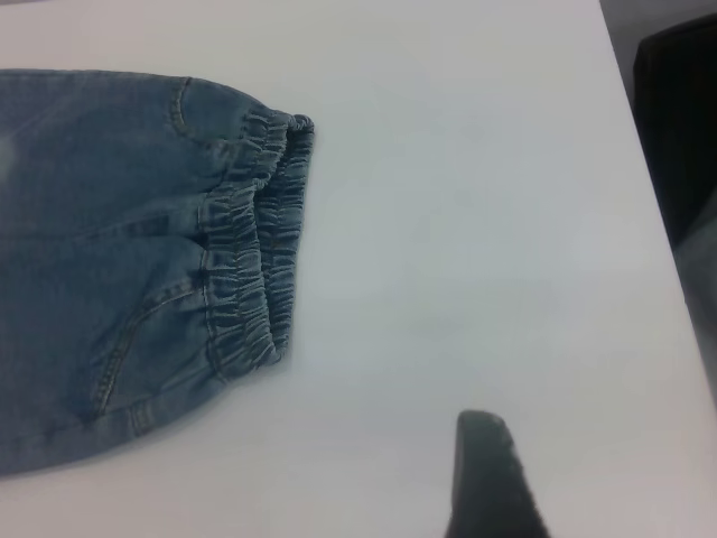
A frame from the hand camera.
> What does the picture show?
A blue denim garment with a gathered elastic waistband lies on a white table, with a blurry dark gripper finger at the bottom edge.
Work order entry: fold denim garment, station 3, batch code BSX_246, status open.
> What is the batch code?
The batch code is BSX_246.
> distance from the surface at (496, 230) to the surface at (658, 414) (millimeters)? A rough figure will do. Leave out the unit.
163
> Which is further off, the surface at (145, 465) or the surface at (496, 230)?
surface at (496, 230)
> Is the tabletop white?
Yes, the tabletop is white.
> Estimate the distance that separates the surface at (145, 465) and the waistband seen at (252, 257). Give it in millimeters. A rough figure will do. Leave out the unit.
154
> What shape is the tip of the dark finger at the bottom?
Its tip is blunt and rounded.
